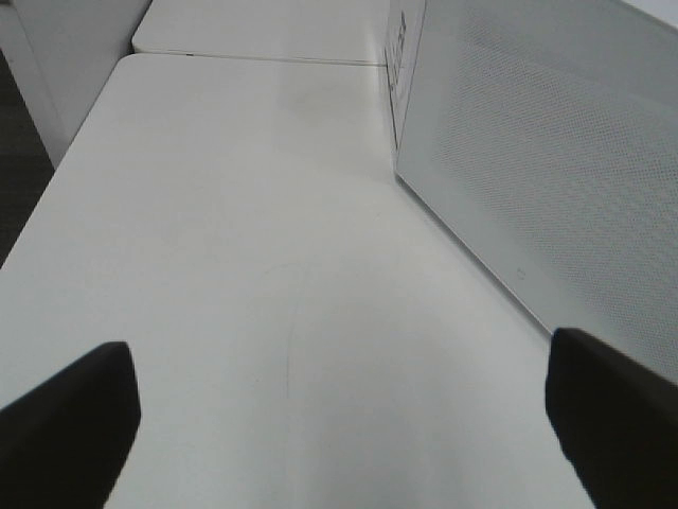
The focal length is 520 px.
which farther the surface at x=136, y=190 or the surface at x=139, y=88:
The surface at x=139, y=88.
which farther the surface at x=219, y=205 or the surface at x=166, y=375:
The surface at x=219, y=205.
which farther the surface at x=572, y=367 or the surface at x=647, y=30:
The surface at x=647, y=30.
measured depth of the surface at x=547, y=46:
12.8 in.
range the surface at x=547, y=46 to the surface at x=139, y=88:
18.1 in.
